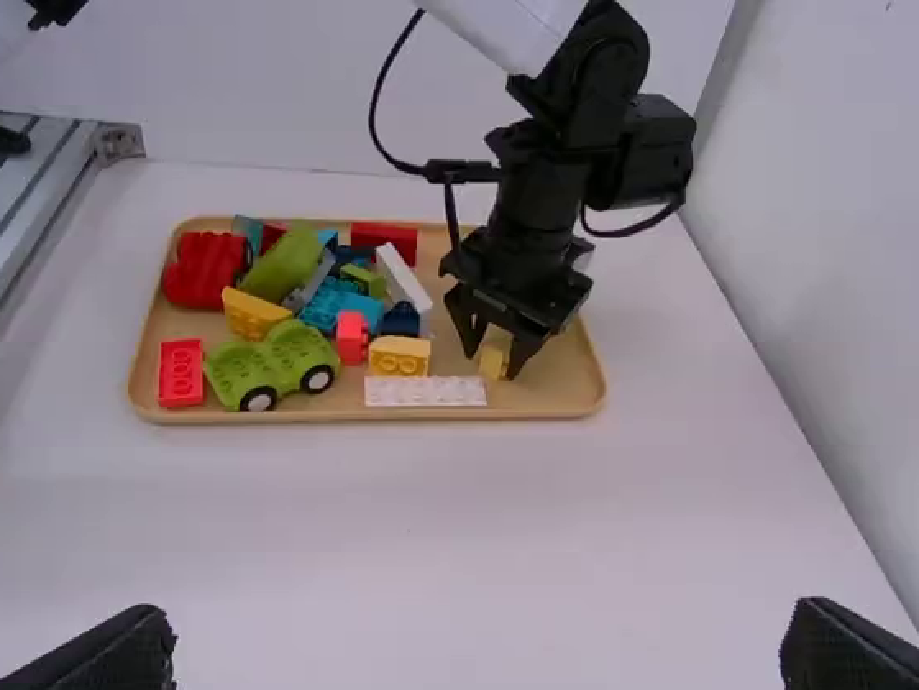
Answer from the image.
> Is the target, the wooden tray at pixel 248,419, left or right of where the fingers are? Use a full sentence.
To center on the wooden tray at pixel 248,419, the arm must translate left.
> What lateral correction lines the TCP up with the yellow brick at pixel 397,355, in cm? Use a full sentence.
The arm's lateral step to align the jaws with the yellow brick at pixel 397,355 is 7 cm left.
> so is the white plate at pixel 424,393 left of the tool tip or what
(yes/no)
yes
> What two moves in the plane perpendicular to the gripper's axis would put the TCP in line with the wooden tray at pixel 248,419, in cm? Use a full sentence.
To line the gripper up with the wooden tray at pixel 248,419 in its own frame, it should move 17 cm left and 15 cm down.
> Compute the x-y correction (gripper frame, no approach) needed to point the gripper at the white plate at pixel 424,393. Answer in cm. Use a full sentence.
In the gripper frame, pointing the fingers straight at the white plate at pixel 424,393 calls for a shift of 4 cm left and 14 cm down.
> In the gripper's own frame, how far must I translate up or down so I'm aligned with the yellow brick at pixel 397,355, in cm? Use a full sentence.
For the arm to point straight at the yellow brick at pixel 397,355, its up/down shift in the tool frame is 12 cm down.
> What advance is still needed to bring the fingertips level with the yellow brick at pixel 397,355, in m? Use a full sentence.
In the gripper's forward direction, the gap from the tips to the yellow brick at pixel 397,355 measures 0.41 m.
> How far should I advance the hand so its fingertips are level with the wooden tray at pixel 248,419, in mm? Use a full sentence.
To be level with the wooden tray at pixel 248,419, the gripper must still advance 350 mm.
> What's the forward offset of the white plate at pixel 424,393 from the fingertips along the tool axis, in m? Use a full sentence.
Depth-wise, along the approach, the white plate at pixel 424,393 lies in front of the fingers by 0.39 m.
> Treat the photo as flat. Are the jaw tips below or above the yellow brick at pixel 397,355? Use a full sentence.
In the photo, the jaw tips are below the yellow brick at pixel 397,355.
